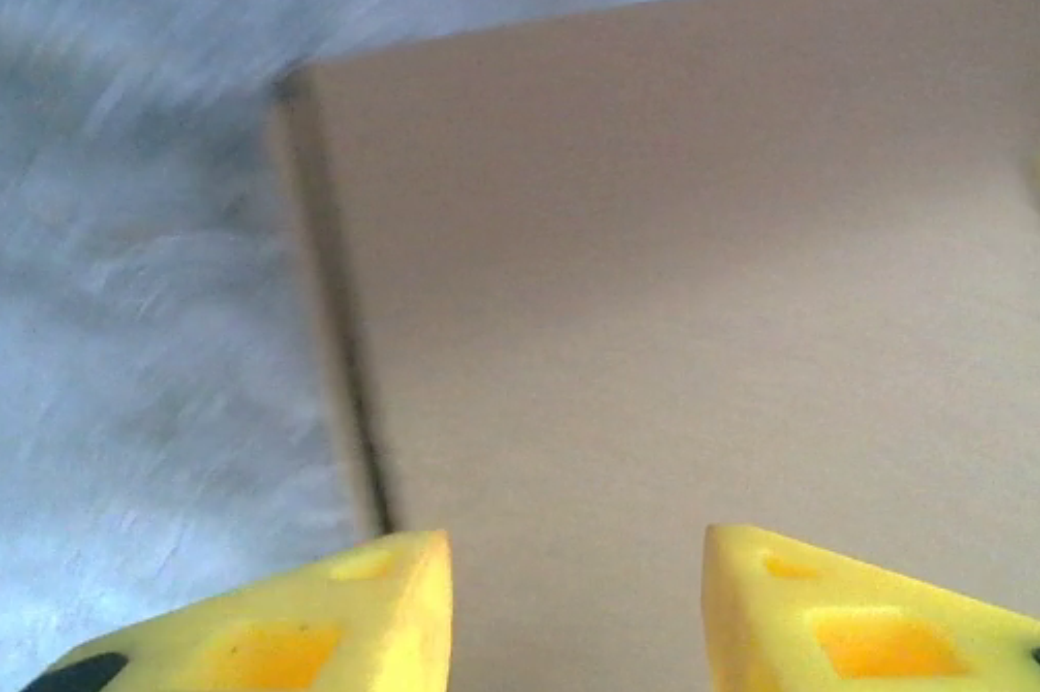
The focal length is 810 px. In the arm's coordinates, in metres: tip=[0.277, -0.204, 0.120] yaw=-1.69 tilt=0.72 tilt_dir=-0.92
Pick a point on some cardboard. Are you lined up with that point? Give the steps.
Cardboard: at (673, 267)
Where the gripper would land if lowered vertically: (400, 476)
Offset right in the image ≈ 0.050 m
Offset up in the image ≈ 0.036 m
Image right, in the arm's axes = (cos(yaw), sin(yaw)) = (cos(-1.69), sin(-1.69)) = (-0.119, -0.993)
Image up, in the arm's axes = (-sin(yaw), cos(yaw)) = (0.993, -0.119)
Move = offset right * image right + offset up * image up = 0.050 * (-0.119, -0.993) + 0.036 * (0.993, -0.119) = (0.030, -0.054) m
Target = tip + move = (0.277, -0.204) + (0.030, -0.054) = (0.307, -0.258) m
Distance to move = sqrt(0.030^2 + (-0.054)^2) = 0.062 m
Lined up (within 0.02 m)? 0.062 >= 0.02, so no
